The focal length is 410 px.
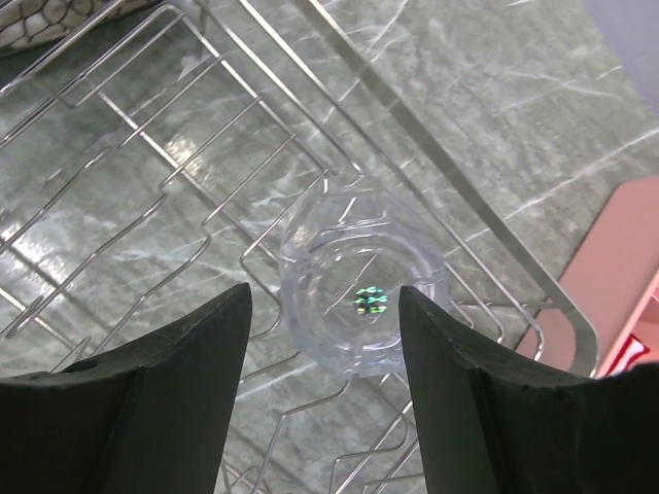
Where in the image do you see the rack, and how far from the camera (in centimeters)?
(443, 175), 30.3 centimeters

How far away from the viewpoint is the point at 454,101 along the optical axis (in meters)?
0.305

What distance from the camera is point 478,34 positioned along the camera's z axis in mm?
309

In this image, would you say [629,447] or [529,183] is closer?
[629,447]

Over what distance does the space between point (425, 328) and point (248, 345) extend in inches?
7.39

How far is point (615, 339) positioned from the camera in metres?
0.246

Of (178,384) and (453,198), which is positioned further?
(453,198)

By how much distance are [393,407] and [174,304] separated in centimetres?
16.9

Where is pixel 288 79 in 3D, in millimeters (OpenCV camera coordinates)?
(-33, -111, 272)

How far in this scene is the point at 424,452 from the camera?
0.105 metres

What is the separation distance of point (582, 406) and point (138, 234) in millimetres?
255

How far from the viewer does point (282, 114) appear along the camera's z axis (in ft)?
0.889

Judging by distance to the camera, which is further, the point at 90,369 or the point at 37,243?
the point at 37,243

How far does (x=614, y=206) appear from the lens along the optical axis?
0.331 metres

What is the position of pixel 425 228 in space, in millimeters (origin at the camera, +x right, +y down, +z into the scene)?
(65, -12, 299)

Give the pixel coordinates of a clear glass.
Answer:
(360,284)

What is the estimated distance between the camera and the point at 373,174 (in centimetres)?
28.9

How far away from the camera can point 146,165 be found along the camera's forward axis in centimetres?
24.9

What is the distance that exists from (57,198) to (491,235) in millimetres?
297
